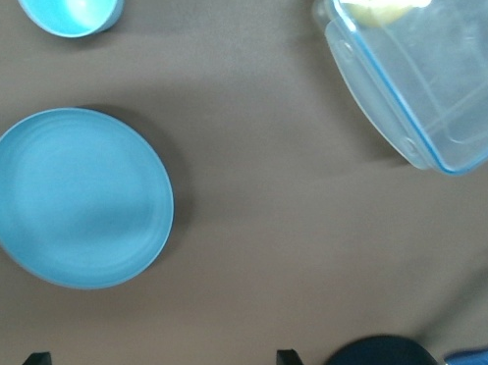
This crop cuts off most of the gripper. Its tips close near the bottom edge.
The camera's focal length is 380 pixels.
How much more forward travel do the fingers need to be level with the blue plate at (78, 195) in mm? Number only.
256
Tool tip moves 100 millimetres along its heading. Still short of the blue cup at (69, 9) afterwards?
yes
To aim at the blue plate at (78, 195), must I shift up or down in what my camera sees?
up
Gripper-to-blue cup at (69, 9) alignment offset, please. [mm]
97 to the left, then 225 up
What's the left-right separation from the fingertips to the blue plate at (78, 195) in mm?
109 to the left
